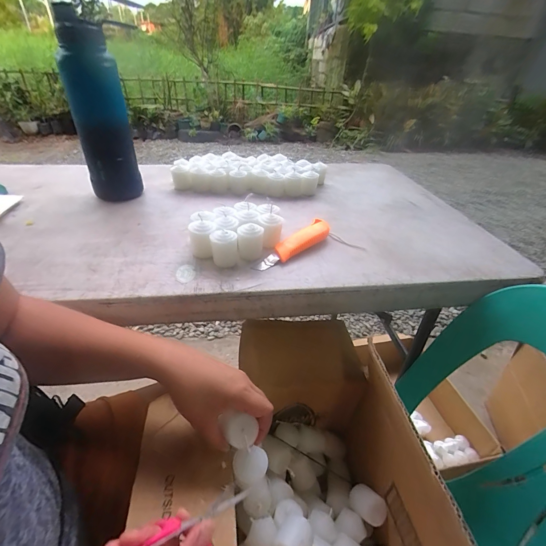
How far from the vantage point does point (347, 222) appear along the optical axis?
576mm

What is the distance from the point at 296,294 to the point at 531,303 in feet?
1.01

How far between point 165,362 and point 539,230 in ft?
9.25

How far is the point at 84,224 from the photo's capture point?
515mm

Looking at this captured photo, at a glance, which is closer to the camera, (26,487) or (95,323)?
(26,487)

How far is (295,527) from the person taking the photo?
1.096 ft

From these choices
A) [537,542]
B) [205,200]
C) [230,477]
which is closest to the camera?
[230,477]

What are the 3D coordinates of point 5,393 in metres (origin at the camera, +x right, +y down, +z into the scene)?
(-0.176, 0.079, 0.201)

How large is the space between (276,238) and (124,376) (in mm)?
272

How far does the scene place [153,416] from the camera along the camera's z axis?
365 millimetres

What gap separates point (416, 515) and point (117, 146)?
2.319 feet

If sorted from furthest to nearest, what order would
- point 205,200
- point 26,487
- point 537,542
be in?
point 205,200 → point 537,542 → point 26,487

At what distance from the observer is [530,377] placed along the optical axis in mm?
863

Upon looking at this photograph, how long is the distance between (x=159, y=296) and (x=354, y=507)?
39.1cm

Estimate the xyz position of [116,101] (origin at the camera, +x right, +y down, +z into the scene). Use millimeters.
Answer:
(-270, -296, 526)

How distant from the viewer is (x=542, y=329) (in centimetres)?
39.1

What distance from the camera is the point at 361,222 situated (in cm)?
58.1

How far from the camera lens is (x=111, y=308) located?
1.238ft

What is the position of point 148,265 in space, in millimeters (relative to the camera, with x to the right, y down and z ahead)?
(-175, -11, 429)

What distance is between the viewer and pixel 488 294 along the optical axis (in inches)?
17.40

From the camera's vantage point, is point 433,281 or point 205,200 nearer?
point 433,281

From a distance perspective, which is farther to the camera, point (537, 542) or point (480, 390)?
point (480, 390)

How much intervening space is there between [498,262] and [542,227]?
2.42 meters
